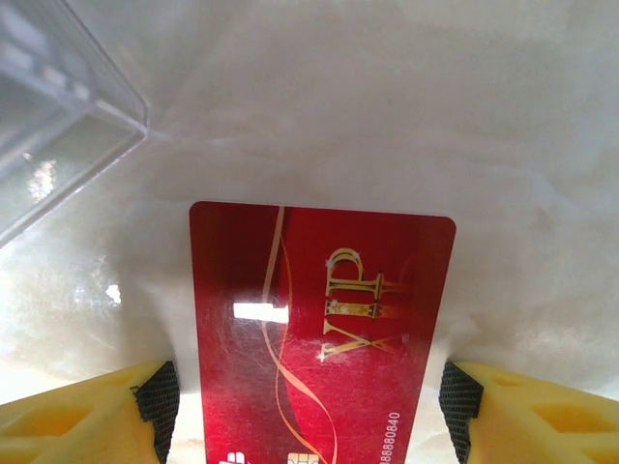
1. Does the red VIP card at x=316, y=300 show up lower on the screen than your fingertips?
No.
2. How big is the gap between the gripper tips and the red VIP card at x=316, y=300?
23 millimeters away.
